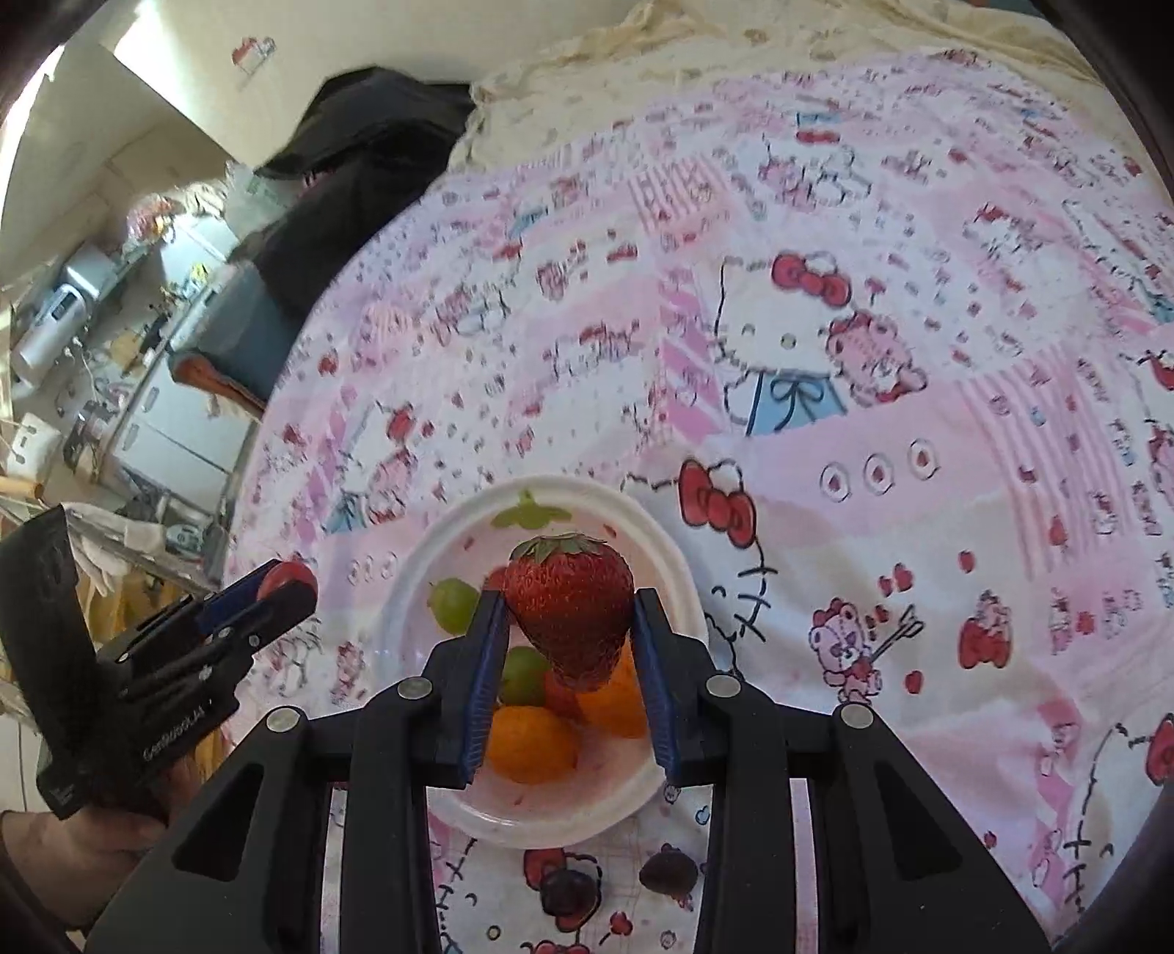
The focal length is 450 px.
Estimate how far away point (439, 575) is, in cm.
27.0
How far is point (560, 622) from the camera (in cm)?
11.1
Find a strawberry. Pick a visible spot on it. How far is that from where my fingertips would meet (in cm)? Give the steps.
Where the fingertips would meet: at (572, 612), depth ≈ 12.9 cm
Strawberry: at (571, 610), depth ≈ 11.1 cm
Forward = object depth - fingertip depth = 11.1 - 12.9 = -1.8 cm
Right of the fingertips ≈ -0.1 cm
Down from the fingertips ≈ -0.6 cm
Total distance = sqrt(forward^2 + right^2 + down^2) = sqrt((-1.8)^2 + (-0.1)^2 + (-0.6)^2) = 1.9 cm
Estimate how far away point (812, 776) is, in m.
0.060
